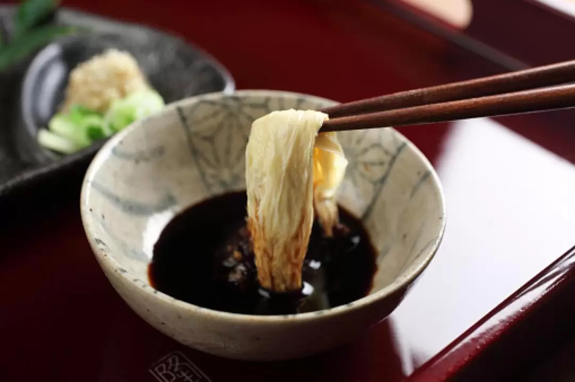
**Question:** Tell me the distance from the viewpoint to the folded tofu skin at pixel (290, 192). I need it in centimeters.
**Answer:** The folded tofu skin at pixel (290, 192) sits about 24.5 centimeters away.

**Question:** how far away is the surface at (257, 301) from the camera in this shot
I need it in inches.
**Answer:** Its depth is about 9.8 inches.

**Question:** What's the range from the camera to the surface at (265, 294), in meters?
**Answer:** Somewhere near 0.253 meters.

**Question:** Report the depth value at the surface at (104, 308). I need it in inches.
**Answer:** Roughly 10.0 inches from the viewpoint.

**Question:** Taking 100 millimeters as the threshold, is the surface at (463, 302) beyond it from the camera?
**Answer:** yes

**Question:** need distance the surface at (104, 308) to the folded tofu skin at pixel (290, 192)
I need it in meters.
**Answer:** It comes to 0.069 meters.

